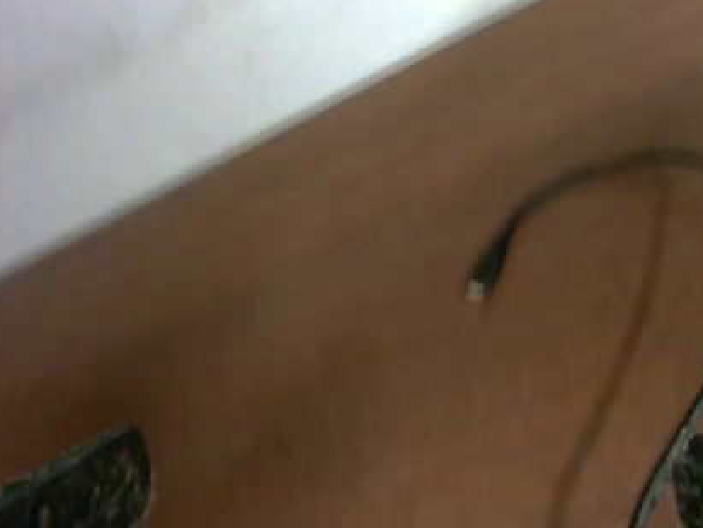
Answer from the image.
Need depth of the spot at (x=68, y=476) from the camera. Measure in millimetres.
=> Close to 78 millimetres.
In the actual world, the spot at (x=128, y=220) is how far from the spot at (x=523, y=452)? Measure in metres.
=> They're about 0.448 metres apart.
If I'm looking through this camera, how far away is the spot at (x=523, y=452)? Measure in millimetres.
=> About 282 millimetres from the camera.
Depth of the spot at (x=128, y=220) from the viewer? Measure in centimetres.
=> I'd estimate 57.6 centimetres.
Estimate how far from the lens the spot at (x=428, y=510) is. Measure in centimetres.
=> 29.3 centimetres from the camera.
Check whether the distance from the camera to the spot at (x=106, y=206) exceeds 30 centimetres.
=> yep
